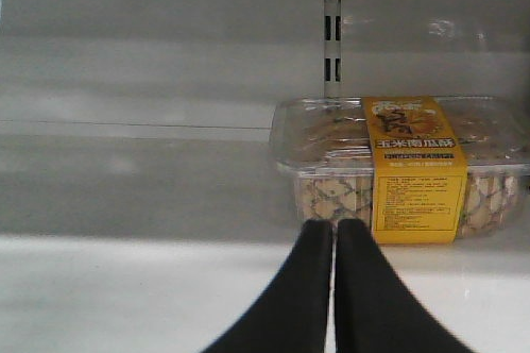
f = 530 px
How broad is the yellow label near (419, 160) (metres)?
Answer:
0.074
Give the depth of the yellow label near (419, 160) relative to the camera. (in metres)
Answer:
0.426
